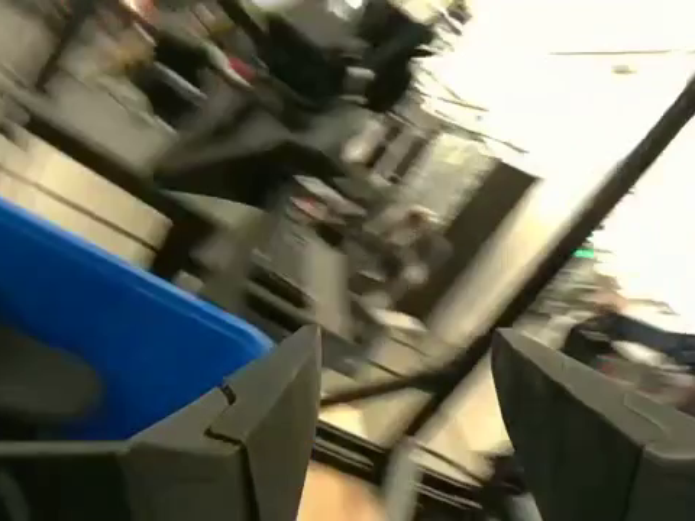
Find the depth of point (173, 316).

46.8 cm

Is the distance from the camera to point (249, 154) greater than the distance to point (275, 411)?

Yes

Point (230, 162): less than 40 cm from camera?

Yes

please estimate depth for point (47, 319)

45.0 cm

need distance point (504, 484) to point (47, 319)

72.7 cm

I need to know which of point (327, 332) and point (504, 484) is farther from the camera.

Point (327, 332)

